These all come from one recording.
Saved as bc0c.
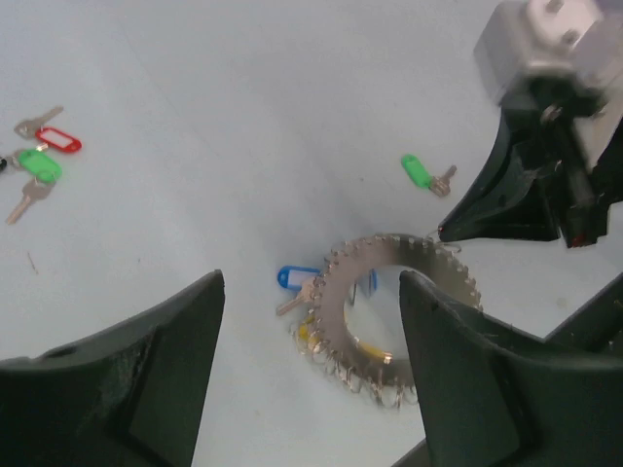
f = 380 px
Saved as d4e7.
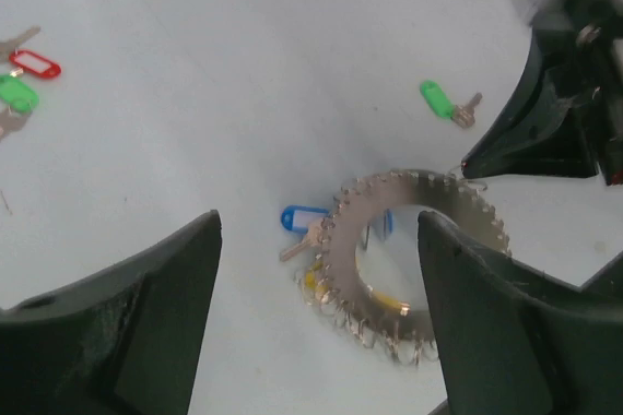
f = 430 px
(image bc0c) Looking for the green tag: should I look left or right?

left

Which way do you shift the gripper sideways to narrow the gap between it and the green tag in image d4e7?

left

